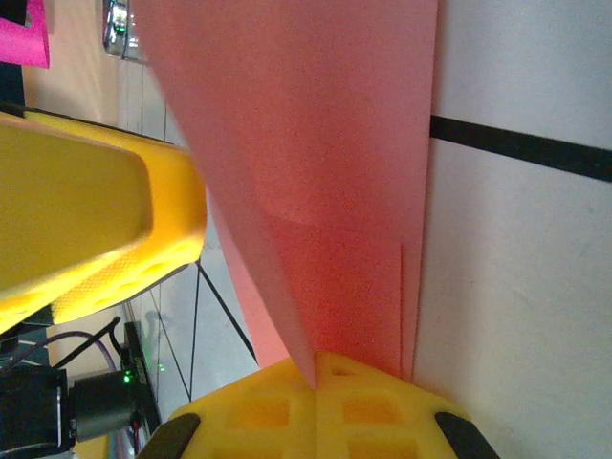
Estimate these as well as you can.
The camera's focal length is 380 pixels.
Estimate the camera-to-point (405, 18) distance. Approx. 0.072 metres.
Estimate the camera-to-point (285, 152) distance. Approx. 0.087 metres.
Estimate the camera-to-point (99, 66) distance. Approx. 0.541 metres.
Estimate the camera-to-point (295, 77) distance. Approx. 0.083 metres.
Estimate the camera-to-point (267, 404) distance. Approx. 0.071 metres.
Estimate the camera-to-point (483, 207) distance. Approx. 0.065 metres.
